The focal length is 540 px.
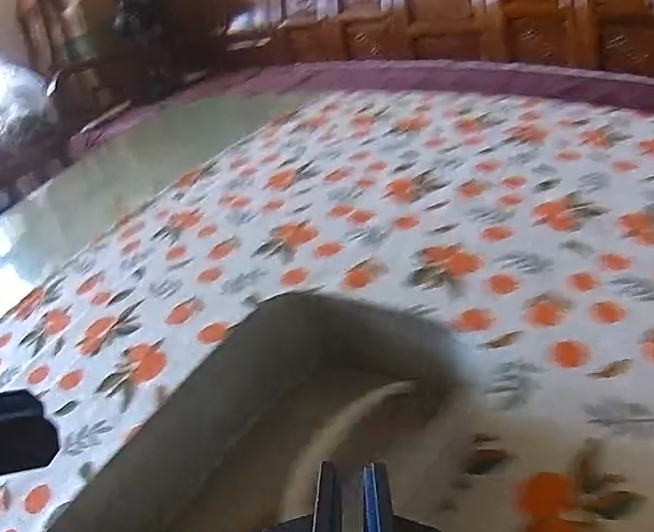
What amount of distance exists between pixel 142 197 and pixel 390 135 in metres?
0.299

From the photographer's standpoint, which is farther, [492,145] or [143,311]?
[492,145]

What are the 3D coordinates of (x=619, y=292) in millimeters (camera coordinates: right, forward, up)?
(183, 308, -12)

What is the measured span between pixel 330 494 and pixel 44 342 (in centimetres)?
39.6

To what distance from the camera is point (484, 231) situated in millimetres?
397

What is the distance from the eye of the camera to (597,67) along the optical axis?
3.601 feet

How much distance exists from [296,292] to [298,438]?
0.076 metres

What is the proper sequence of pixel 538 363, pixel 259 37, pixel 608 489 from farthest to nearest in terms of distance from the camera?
pixel 259 37 → pixel 538 363 → pixel 608 489

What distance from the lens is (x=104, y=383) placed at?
1.150 feet

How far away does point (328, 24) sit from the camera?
4.998 ft

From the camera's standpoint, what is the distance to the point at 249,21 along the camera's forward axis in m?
1.720

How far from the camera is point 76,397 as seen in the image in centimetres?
34.5

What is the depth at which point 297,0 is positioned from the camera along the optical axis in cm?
156.4

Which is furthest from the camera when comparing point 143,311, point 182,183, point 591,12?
point 591,12

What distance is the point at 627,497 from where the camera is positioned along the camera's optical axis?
0.647 feet

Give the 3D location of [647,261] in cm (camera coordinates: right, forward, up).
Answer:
(21.8, 32.7, 1.0)

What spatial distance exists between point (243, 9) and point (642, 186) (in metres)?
1.635

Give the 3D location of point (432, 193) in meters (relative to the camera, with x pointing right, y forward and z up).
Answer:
(0.091, 0.464, 0.064)

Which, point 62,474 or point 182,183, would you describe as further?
point 182,183

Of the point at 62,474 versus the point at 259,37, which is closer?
the point at 62,474

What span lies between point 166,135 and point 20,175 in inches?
40.68

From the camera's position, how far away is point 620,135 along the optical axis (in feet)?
1.650

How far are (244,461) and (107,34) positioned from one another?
75.10 inches
